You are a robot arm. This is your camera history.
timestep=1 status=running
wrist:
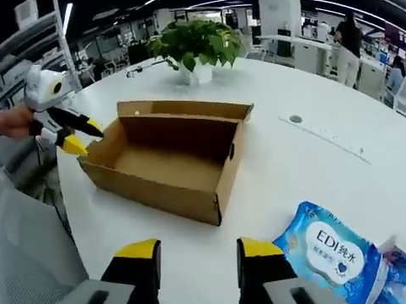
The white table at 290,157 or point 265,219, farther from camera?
The white table at 290,157
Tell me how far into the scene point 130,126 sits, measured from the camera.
15.7 inches
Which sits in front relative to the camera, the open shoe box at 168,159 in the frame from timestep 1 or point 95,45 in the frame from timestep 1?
The open shoe box at 168,159 in the frame from timestep 1
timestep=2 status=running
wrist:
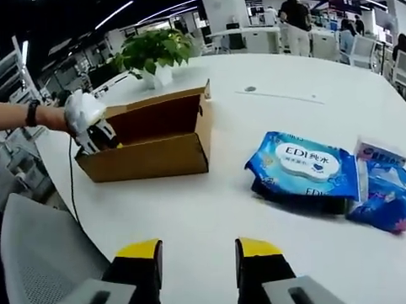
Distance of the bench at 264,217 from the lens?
9.1 inches
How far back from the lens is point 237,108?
18.4 inches
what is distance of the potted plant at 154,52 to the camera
25.3 inches
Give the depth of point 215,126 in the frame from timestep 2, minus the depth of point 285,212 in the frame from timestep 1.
6.9 inches
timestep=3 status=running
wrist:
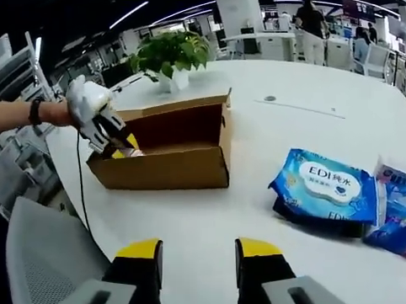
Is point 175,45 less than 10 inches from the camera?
No
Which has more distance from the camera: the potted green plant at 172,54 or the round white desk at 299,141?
The potted green plant
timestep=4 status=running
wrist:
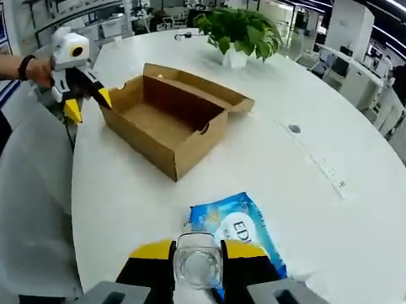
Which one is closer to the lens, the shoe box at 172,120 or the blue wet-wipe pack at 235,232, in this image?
The blue wet-wipe pack
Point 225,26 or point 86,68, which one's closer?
Point 86,68
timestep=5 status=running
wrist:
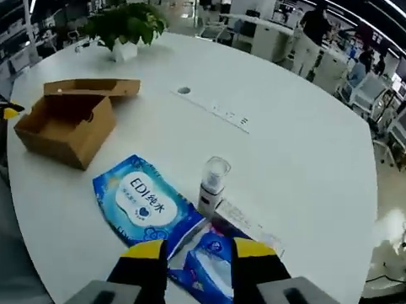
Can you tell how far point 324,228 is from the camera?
10.8 inches
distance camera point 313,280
8.2 inches
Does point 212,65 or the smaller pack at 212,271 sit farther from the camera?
Point 212,65
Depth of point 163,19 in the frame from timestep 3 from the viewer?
187.7 inches
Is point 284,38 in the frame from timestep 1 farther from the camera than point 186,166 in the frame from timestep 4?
Yes
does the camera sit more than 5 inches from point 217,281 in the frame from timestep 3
Yes
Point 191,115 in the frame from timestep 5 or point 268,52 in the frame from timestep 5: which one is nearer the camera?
Point 191,115 in the frame from timestep 5
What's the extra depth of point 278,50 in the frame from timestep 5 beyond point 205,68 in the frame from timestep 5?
73.5 inches
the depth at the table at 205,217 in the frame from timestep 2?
10.0 inches
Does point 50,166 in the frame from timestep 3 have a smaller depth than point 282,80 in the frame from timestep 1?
No
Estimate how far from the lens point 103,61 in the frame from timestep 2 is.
183.0 inches
